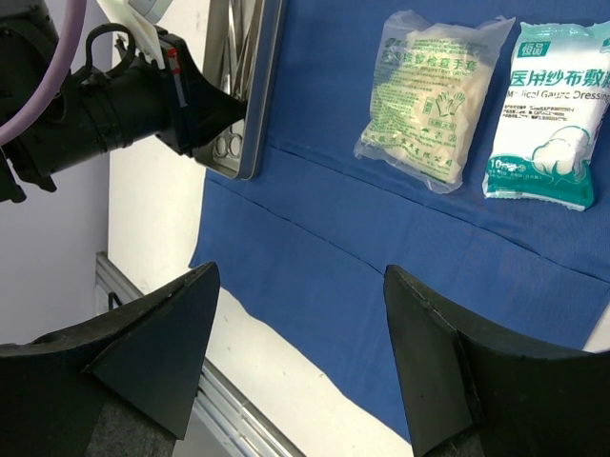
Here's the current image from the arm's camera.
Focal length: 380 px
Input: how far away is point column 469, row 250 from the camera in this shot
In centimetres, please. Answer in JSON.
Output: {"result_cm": 26.7}
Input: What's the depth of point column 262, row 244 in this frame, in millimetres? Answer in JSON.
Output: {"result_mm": 418}
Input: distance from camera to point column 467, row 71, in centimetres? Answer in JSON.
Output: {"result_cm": 23.4}
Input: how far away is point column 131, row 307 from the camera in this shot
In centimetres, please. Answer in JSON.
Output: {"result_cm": 9.7}
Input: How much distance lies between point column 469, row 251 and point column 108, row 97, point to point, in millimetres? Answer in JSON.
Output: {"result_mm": 295}
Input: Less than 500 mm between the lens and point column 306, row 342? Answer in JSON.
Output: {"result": true}
